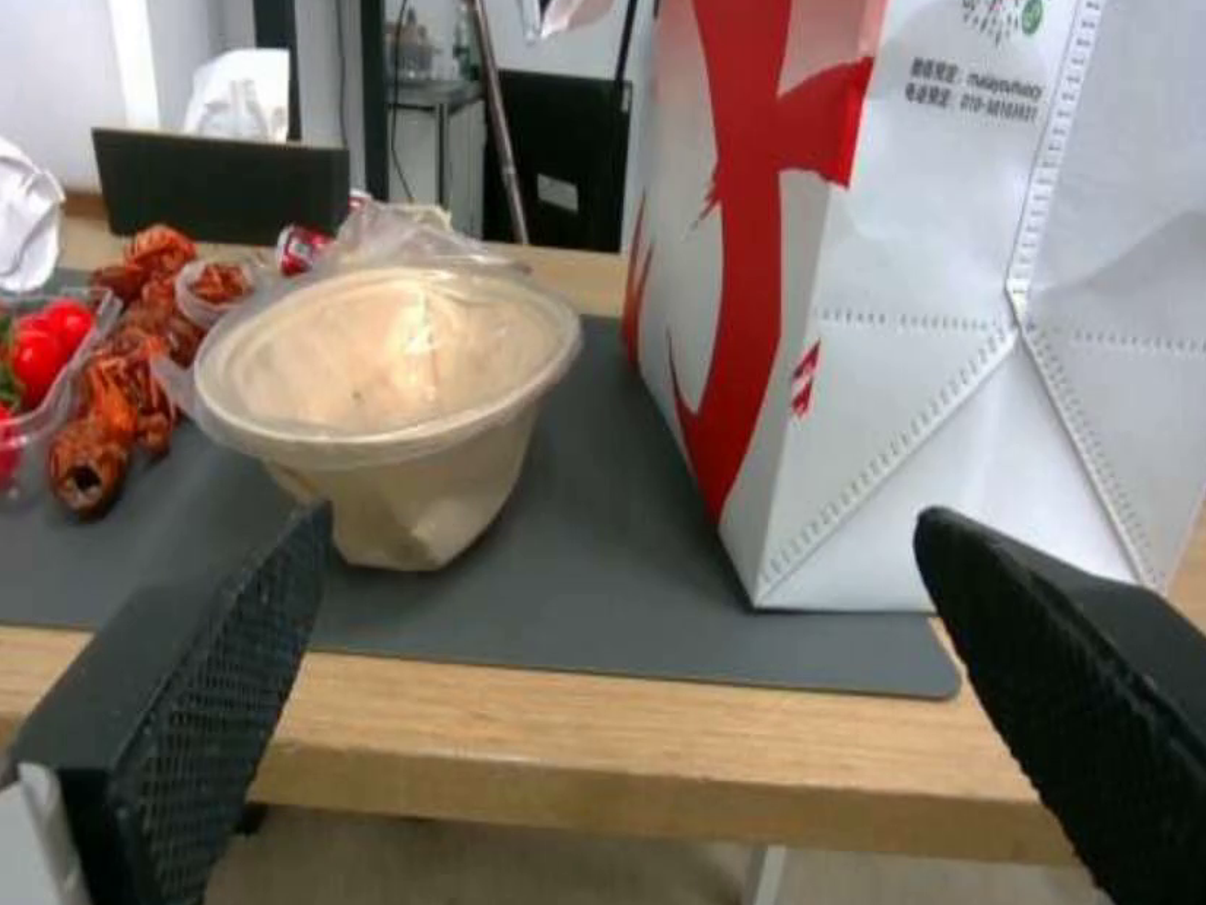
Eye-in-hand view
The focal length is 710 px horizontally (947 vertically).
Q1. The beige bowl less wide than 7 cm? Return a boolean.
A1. False

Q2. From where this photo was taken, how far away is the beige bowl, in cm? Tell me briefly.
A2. Approximately 36.2 cm.

